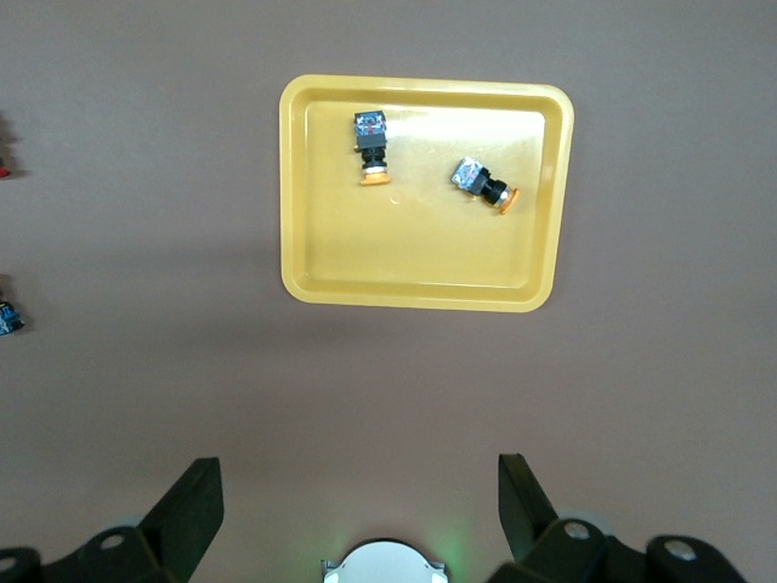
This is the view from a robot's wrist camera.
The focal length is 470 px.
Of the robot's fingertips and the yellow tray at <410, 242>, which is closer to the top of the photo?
the yellow tray at <410, 242>
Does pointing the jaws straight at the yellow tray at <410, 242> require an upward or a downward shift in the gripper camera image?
up
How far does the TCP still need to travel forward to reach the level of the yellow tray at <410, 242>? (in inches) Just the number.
17.2
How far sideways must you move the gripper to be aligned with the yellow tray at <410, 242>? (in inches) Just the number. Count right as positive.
1.5
